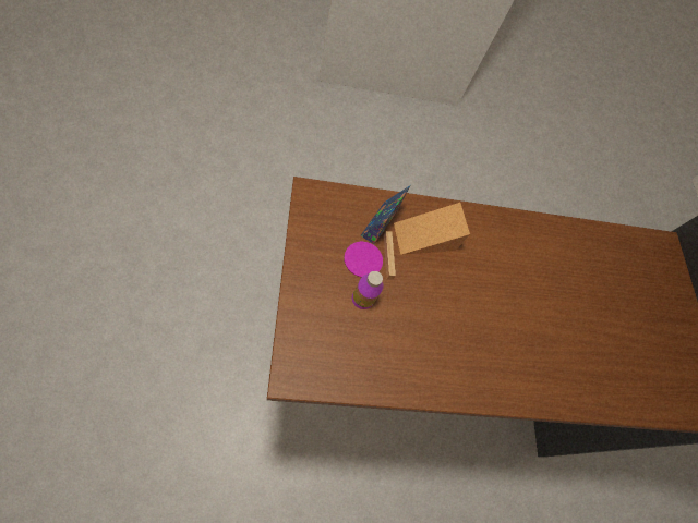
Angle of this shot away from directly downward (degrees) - 27 deg
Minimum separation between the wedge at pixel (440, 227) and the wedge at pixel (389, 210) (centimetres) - 0.9 cm
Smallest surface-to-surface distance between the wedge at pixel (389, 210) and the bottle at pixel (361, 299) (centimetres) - 11.7 cm
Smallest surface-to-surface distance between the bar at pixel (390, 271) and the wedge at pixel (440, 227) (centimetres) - 1.8 cm
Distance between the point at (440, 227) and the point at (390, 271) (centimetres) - 16.3 cm
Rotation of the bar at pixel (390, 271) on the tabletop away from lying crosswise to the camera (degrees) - 88 deg
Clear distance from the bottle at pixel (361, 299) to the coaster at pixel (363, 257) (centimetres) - 2.6 cm
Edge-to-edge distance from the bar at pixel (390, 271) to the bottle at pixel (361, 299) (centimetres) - 5.1 cm
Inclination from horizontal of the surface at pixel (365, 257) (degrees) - 0 deg
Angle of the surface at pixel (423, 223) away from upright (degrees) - 59 deg
